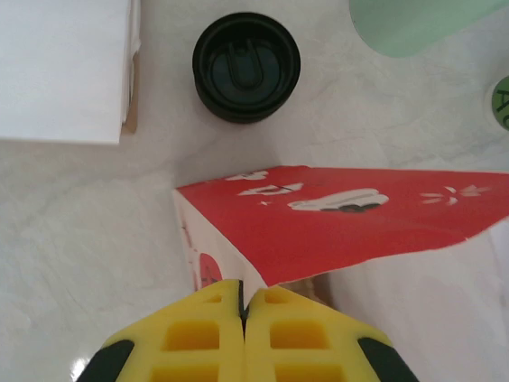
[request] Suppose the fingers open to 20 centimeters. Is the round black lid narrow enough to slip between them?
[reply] yes
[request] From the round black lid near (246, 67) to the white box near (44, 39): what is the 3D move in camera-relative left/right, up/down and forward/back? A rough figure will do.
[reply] 15 centimeters to the left; 1 centimeter up; 5 centimeters back
